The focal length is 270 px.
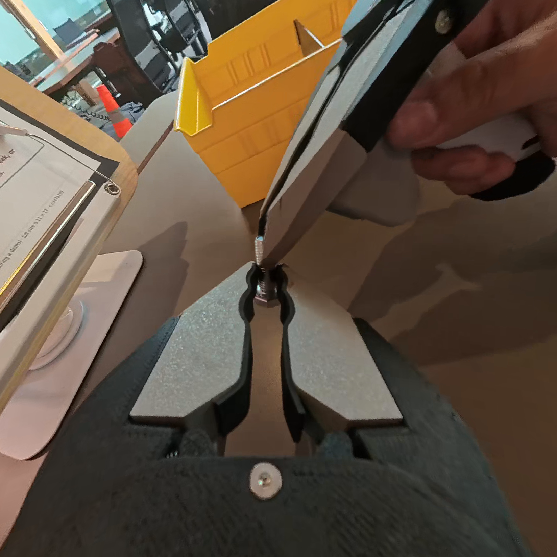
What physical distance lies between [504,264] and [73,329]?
38.2 cm

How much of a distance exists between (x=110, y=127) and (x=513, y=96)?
14.416ft

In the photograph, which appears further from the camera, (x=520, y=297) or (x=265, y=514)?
(x=520, y=297)

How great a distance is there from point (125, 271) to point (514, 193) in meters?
0.35

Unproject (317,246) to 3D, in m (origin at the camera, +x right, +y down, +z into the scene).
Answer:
(0.032, -0.027, 0.240)

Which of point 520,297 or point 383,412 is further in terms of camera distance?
point 520,297

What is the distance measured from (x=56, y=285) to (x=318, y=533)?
0.22m

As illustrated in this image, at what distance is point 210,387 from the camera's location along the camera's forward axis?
0.07 m

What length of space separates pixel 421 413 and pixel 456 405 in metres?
0.10

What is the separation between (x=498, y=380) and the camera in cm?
14.5

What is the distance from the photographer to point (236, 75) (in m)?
0.37

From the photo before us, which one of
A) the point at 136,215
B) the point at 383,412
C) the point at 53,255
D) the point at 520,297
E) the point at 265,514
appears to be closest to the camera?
the point at 265,514

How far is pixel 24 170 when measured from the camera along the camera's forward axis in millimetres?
214

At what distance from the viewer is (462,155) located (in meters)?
0.14

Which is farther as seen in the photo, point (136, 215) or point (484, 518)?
point (136, 215)

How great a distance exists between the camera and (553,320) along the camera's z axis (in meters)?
0.15

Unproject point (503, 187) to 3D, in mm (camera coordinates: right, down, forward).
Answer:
(117, -47, 152)

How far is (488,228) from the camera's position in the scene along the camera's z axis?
19.5 cm

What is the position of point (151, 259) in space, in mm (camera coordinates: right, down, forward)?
(-153, -21, 317)

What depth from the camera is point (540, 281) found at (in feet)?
0.54

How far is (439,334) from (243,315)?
131mm

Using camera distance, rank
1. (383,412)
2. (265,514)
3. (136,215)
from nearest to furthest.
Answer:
(265,514) → (383,412) → (136,215)

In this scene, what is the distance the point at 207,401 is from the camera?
0.215ft
